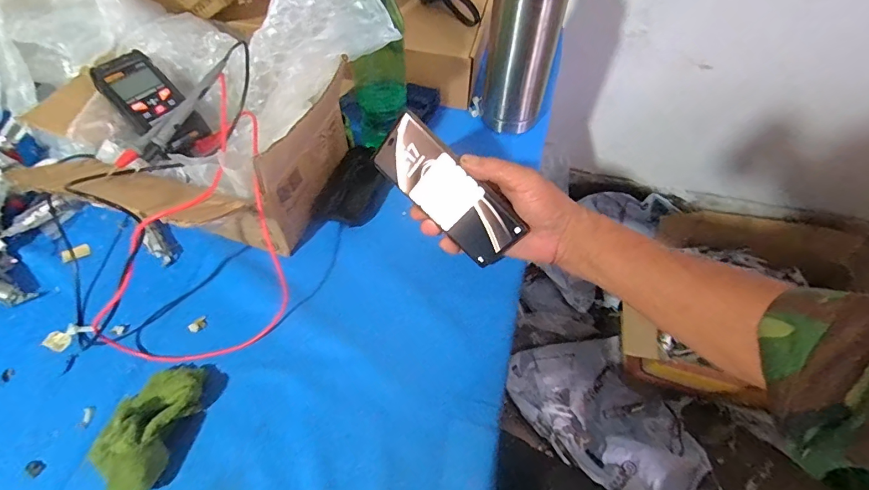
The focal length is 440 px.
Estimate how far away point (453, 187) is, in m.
0.43
